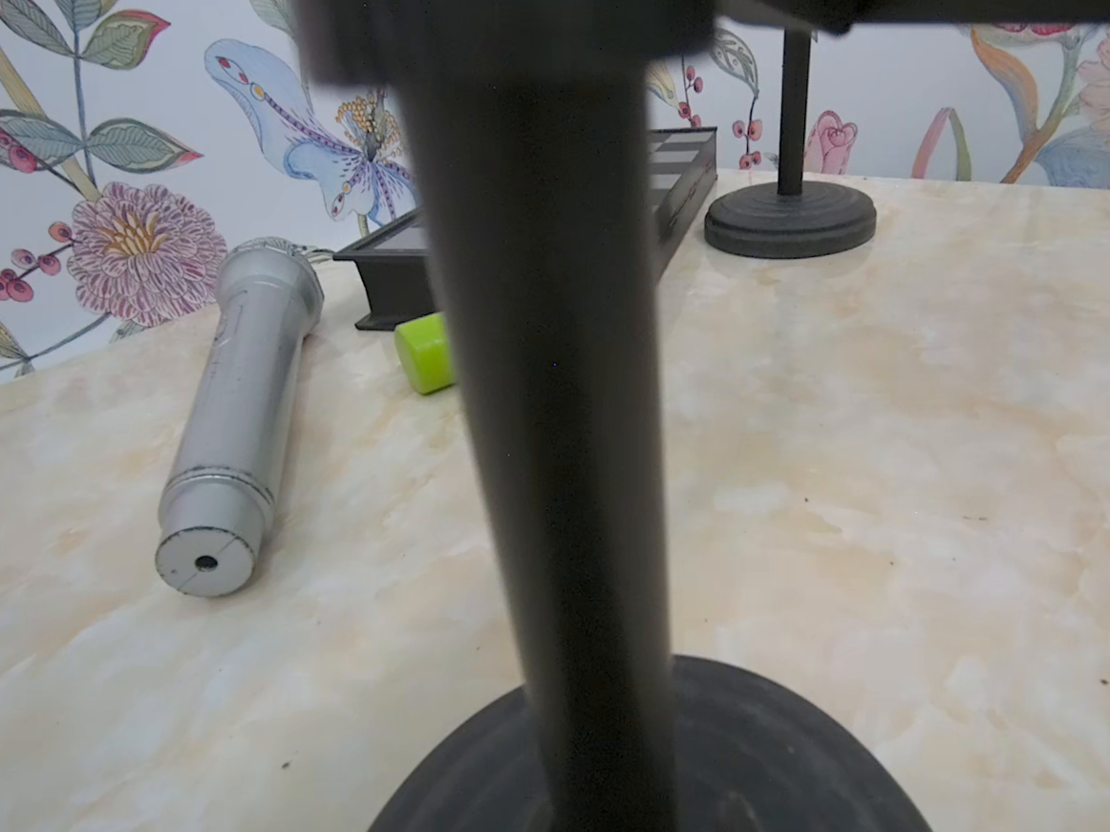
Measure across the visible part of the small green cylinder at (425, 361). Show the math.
Physical span ≈ 3.2 cm
Edges: (417, 319), (432, 393)
Span in the image = √((432 − 417)² + (393 − 319)²) = 76 px
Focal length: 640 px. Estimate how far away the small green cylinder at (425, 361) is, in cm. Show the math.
Distance = focal length × physical span / span in the image = 640 × 3.2 / 76 = 26.9 cm
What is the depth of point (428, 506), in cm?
23.0
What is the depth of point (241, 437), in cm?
22.5
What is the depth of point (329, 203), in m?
0.510
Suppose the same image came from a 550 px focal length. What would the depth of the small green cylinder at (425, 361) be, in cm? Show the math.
Distance = focal length × physical span / span in the image = 550 × 3.2 / 76 = 23.2 cm
